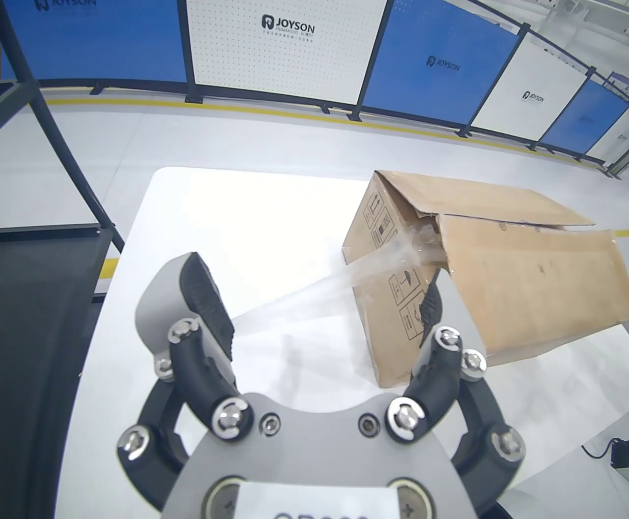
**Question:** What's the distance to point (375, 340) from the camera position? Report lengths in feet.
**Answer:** 1 foot.

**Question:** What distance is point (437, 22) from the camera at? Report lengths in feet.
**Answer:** 6 feet.

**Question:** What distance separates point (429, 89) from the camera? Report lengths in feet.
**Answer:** 8 feet.

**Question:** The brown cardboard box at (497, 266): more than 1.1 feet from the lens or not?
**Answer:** No.

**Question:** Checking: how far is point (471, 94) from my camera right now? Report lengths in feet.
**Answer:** 8 feet.

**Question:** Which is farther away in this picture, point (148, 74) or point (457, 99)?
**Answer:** Point (457, 99).

